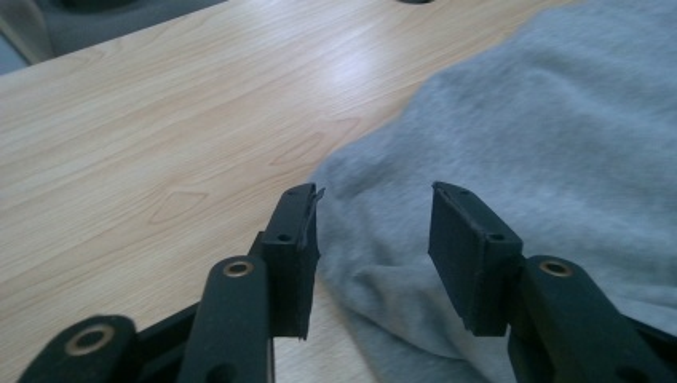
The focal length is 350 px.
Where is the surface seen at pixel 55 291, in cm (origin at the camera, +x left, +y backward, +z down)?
(13.0, -15.7, 4.6)

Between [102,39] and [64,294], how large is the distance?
155.9 centimetres

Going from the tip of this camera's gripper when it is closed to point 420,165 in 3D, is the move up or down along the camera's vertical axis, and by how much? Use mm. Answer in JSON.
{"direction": "up", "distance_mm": 21}

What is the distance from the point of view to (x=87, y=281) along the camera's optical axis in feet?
0.52

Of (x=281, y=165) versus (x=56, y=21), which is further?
(x=56, y=21)

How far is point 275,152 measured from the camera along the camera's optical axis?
0.658ft

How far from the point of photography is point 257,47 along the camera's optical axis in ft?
0.86

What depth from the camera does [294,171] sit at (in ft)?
0.63

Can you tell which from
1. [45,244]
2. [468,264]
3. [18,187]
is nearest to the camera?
[468,264]

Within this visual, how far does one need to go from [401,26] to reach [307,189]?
216 millimetres

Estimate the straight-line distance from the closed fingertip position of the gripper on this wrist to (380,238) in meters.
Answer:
0.04

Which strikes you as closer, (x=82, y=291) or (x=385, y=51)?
(x=82, y=291)

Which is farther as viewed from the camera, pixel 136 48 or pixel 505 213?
pixel 136 48

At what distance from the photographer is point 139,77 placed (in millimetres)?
244

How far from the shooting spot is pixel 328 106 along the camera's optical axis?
221mm

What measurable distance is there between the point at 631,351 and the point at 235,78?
0.24m

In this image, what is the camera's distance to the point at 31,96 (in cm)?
23.6

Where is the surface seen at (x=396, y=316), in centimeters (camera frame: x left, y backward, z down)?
(-2.0, -11.8, 4.3)

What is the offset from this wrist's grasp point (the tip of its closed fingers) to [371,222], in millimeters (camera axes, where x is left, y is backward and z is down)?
(-5, -45, 7)

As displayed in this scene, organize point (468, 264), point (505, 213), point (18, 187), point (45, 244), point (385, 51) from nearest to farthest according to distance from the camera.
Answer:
point (468, 264) < point (505, 213) < point (45, 244) < point (18, 187) < point (385, 51)

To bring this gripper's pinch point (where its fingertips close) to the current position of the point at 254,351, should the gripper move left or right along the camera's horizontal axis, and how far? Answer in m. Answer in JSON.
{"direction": "left", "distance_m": 0.022}

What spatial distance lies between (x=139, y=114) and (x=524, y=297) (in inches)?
9.37

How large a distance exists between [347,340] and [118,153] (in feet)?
0.56

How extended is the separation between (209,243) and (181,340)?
4.20 inches

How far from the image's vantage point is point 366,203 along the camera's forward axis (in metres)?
0.17

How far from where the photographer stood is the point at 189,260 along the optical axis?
163 millimetres

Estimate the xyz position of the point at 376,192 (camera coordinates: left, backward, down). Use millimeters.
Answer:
(-18, -174, 0)
